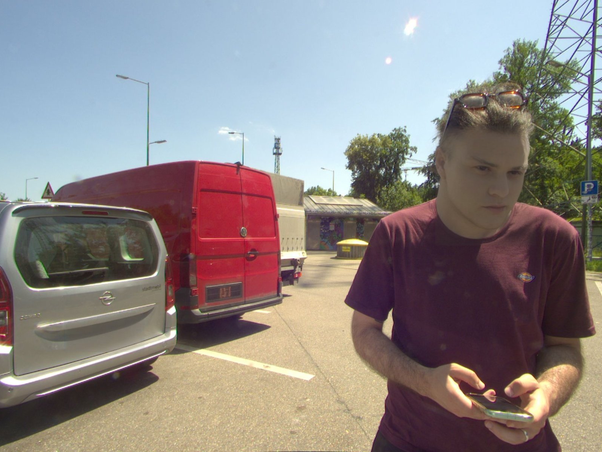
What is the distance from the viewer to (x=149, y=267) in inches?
147

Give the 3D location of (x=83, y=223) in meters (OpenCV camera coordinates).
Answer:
(-1.99, -0.02, 3.22)

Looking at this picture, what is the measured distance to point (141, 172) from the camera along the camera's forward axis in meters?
5.68

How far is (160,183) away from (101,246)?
2149mm

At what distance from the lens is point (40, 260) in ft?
10.2

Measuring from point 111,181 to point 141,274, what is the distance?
3.27 metres

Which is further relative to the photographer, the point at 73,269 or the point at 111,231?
the point at 111,231

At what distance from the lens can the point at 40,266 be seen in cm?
304

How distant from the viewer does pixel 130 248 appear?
3541 mm

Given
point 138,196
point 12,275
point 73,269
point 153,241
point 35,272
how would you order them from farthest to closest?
point 138,196 > point 153,241 > point 73,269 > point 35,272 > point 12,275

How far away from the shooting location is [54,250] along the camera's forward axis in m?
3.25

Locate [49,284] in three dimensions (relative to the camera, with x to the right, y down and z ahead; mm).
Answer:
(-2068, 445, 2913)

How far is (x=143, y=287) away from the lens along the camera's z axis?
3599 mm

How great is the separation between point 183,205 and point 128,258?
1024 millimetres

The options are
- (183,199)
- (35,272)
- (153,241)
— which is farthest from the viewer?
(183,199)

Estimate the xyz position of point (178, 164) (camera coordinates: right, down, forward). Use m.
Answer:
(-1.83, -0.83, 5.19)

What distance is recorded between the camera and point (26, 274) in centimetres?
280

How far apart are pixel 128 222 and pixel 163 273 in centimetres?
62

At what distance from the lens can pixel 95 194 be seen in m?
6.47

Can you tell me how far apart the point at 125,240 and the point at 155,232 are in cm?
61

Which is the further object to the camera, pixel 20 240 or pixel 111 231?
pixel 111 231

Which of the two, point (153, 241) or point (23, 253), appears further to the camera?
point (153, 241)

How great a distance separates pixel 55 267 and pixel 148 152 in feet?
87.1
